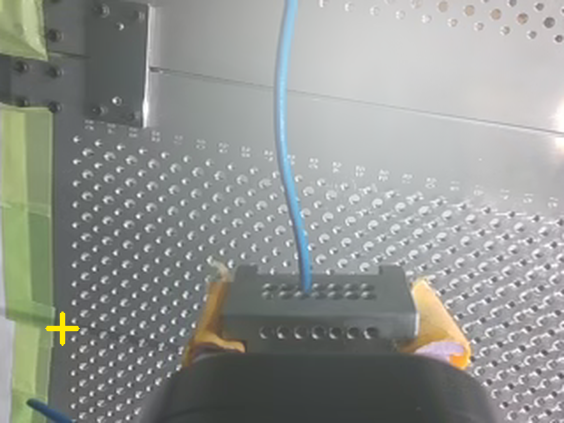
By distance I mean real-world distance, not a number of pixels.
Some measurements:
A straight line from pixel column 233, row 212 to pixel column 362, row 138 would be 5.2 in long.
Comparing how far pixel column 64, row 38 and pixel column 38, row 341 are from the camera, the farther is pixel column 38, row 341.
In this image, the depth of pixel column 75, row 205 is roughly 19.7 in.
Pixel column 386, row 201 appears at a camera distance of 17.7 in.
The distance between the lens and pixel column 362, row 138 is 17.3 in.
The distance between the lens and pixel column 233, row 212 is 18.8 in.
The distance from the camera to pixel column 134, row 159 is 18.9 in.
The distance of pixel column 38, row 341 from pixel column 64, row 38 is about 11.7 in.
